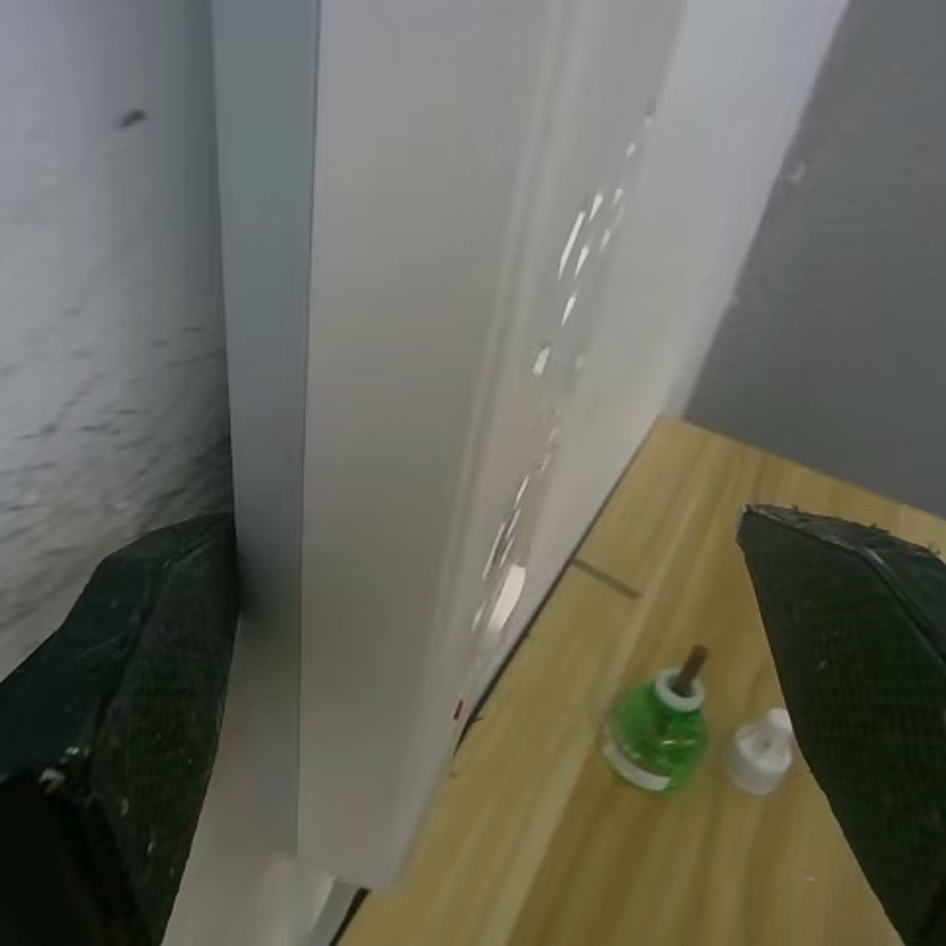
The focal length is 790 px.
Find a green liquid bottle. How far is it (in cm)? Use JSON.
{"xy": [657, 728], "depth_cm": 33.2}
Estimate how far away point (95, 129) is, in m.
0.06
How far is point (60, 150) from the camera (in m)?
0.06
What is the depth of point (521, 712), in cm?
36.8
